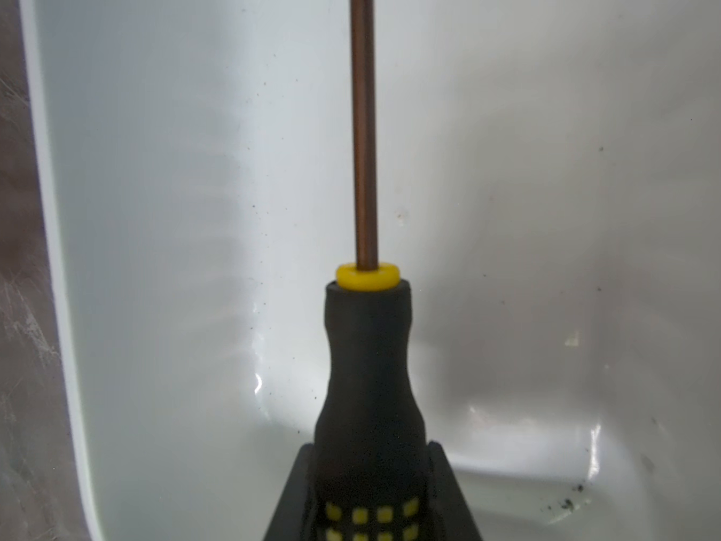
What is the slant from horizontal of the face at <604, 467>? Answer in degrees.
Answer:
17
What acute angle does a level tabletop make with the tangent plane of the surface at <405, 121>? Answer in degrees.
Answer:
5
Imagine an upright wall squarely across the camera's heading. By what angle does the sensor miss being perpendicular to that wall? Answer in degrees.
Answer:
26
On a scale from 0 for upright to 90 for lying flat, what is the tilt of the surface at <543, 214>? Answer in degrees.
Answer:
90
